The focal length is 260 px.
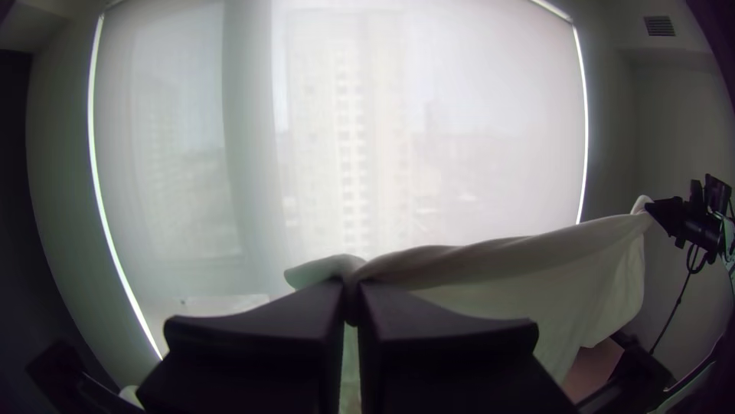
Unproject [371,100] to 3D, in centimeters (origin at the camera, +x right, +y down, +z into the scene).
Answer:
(3.4, -17.0, 37.5)

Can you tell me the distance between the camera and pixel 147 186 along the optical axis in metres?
0.353

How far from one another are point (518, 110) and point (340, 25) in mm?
363

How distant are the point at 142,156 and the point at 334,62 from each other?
0.353 meters

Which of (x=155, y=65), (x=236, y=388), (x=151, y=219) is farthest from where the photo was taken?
(x=151, y=219)

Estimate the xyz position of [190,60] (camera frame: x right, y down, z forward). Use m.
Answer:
(-0.251, -0.239, 0.311)

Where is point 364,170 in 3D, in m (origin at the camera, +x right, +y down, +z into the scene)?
(0.023, -0.064, 0.403)

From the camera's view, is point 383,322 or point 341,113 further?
point 341,113

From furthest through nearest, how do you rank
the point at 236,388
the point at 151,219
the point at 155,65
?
the point at 151,219
the point at 155,65
the point at 236,388

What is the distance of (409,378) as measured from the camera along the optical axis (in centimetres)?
3.9

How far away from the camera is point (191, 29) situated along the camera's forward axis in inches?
11.57

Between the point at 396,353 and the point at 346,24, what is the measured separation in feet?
1.410

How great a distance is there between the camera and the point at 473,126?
407 millimetres

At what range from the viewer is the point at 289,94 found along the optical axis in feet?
1.164

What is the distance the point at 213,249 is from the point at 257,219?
0.322 feet

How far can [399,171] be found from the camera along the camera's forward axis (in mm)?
411

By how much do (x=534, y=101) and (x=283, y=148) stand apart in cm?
49.5

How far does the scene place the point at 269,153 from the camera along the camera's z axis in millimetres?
375

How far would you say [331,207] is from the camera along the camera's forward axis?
0.411 metres

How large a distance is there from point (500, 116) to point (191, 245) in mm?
596

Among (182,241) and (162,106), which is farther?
(182,241)

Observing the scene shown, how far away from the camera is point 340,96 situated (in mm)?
367

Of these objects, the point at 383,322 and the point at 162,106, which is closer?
the point at 383,322
